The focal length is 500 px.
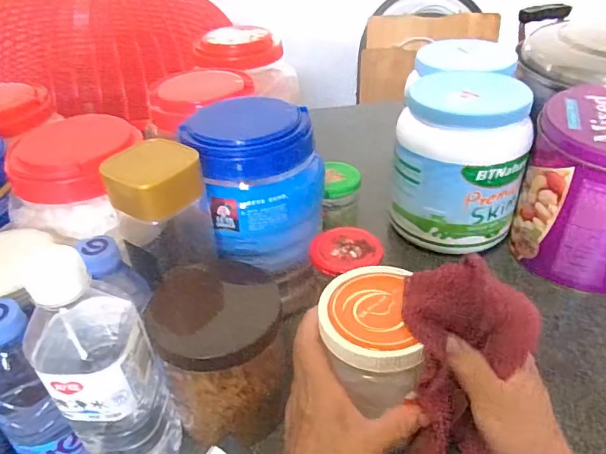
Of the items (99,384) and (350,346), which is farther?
(350,346)

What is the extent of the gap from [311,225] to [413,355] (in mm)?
191

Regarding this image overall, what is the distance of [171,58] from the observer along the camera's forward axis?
83.5 cm

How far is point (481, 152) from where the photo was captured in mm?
513

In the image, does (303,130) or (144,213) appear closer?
(144,213)

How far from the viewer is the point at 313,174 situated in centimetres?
45.8

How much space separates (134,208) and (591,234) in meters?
0.421

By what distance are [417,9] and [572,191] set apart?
0.922 metres

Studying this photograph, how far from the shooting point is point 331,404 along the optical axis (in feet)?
1.080

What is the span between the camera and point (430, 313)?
323 mm

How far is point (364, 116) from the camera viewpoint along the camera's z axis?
3.210ft

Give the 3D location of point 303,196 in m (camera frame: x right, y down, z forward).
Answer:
(-0.001, -0.027, 0.456)

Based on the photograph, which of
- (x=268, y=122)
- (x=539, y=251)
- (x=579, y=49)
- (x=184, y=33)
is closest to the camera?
(x=268, y=122)

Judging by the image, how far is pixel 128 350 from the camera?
29.7 cm

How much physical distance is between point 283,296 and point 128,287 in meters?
0.163

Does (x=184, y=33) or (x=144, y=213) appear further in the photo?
(x=184, y=33)

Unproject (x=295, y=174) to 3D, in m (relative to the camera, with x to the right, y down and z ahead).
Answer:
(-0.008, -0.046, 0.449)

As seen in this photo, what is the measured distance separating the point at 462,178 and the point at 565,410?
0.753 ft

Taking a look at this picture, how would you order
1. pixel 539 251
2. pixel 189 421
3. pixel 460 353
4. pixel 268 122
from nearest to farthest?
pixel 460 353, pixel 189 421, pixel 268 122, pixel 539 251

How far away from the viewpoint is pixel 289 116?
448 mm

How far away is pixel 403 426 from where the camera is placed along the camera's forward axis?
1.098 ft

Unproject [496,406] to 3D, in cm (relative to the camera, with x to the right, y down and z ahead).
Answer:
(12.3, 11.6, 31.8)

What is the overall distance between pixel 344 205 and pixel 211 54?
285 mm
